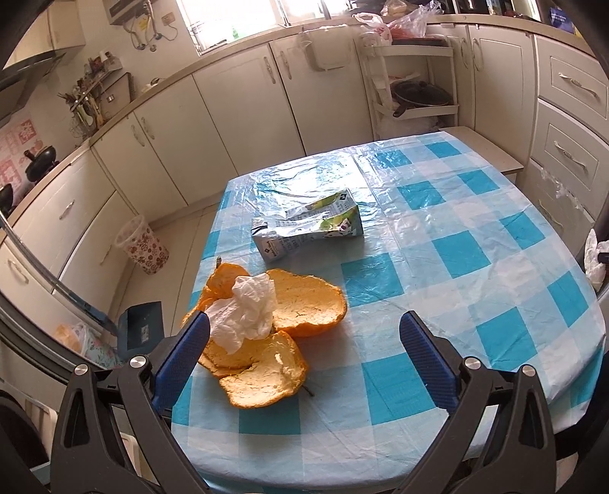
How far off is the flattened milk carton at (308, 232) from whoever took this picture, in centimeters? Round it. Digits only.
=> 25
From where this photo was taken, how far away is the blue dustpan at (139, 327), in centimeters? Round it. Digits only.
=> 81
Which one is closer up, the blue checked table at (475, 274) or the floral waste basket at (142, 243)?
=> blue checked table
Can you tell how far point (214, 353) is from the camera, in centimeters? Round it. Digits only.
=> 20
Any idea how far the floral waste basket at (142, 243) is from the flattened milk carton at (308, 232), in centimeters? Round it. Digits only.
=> 105
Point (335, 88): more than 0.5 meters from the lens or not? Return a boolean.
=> true
